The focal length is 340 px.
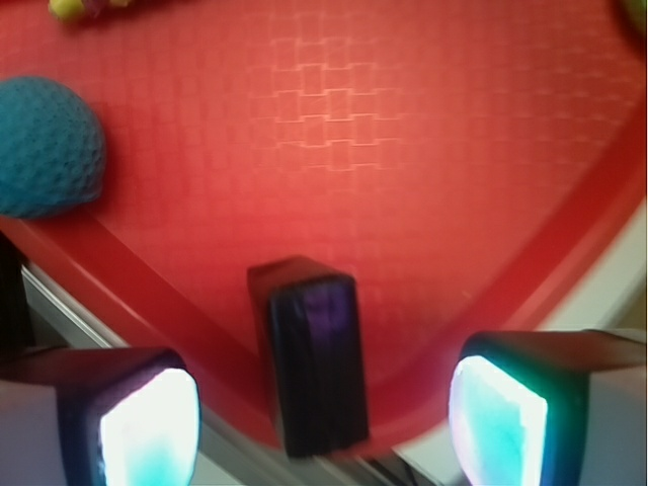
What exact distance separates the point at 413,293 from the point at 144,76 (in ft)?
0.41

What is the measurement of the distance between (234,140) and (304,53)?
0.04m

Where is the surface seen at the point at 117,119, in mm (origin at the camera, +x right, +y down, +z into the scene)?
(-65, -44, 111)

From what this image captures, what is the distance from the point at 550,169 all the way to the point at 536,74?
0.122ft

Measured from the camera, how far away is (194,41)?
0.356ft

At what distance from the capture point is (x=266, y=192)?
0.12m

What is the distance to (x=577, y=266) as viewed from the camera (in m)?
0.12

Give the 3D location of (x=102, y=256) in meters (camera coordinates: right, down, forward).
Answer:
(-0.070, 0.003, 0.111)

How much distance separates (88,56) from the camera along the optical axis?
0.346 feet

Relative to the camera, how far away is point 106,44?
106 mm

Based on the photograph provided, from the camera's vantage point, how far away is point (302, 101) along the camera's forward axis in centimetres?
11.6

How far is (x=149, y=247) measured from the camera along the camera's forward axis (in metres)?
0.12

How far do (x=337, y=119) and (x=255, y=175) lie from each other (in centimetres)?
3.5

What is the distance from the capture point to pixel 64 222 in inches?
4.23

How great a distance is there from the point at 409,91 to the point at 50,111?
0.369 feet

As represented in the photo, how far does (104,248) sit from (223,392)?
0.214 ft

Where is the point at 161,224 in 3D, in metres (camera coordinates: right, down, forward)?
(-0.052, -0.008, 0.119)

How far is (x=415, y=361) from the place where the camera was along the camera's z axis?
5.33 inches
